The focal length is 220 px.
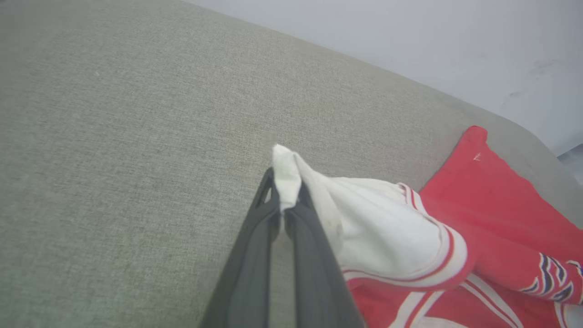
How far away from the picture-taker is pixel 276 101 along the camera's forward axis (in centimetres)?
25.6

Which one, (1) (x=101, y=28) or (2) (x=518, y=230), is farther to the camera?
(1) (x=101, y=28)

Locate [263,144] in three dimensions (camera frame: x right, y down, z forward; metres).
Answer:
(-0.024, -0.010, 0.212)

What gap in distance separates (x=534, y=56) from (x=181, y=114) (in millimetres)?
900

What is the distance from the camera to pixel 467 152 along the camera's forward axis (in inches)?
11.99

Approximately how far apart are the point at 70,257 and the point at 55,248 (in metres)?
0.011

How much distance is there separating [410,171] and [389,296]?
5.59 inches

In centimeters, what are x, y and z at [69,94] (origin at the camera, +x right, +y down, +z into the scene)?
(-19.1, -5.2, 18.6)

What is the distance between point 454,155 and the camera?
0.294m

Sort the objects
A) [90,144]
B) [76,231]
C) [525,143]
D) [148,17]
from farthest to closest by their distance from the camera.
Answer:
1. [525,143]
2. [148,17]
3. [90,144]
4. [76,231]

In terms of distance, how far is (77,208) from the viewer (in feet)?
0.456

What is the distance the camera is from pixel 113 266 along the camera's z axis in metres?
0.129

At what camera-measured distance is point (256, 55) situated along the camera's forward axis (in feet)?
1.014

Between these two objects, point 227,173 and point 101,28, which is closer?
point 227,173

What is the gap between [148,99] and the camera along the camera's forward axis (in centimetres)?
20.5

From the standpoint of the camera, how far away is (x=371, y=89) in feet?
1.146

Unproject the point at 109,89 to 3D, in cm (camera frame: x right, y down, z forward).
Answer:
(-16.5, -6.0, 20.1)

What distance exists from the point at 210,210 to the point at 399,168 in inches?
7.99

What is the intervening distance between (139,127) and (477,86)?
861mm

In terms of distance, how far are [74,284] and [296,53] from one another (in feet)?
1.184

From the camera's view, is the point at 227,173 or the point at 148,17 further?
the point at 148,17

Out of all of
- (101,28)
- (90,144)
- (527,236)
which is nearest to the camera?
(90,144)

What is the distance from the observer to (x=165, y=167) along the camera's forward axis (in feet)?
0.560
